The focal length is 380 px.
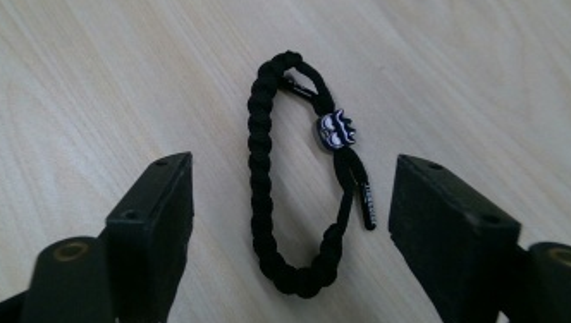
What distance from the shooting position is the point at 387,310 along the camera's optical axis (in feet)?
0.457

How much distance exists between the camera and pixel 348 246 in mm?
142

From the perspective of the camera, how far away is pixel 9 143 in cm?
14.1

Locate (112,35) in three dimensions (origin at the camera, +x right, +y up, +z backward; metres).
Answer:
(-0.073, 0.053, -0.151)

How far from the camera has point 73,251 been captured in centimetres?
6.3

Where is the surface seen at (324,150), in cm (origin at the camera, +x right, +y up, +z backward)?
(1.5, 0.4, -14.8)

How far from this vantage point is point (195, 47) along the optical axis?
152 millimetres

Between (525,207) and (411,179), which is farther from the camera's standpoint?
(525,207)

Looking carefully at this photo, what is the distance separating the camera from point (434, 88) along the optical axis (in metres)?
0.155

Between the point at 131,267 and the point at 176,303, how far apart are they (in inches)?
3.01

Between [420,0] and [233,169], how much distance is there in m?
0.107

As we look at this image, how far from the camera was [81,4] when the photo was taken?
152 mm

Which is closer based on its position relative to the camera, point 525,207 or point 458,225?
point 458,225

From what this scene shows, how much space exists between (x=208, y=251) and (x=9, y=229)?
0.255ft

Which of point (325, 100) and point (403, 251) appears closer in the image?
point (403, 251)

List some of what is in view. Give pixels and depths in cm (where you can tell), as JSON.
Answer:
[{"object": "black braided bracelet", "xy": [264, 177]}, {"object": "small dark bead", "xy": [337, 129], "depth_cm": 14.0}]

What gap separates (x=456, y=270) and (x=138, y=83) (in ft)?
0.424

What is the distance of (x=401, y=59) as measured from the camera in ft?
0.514
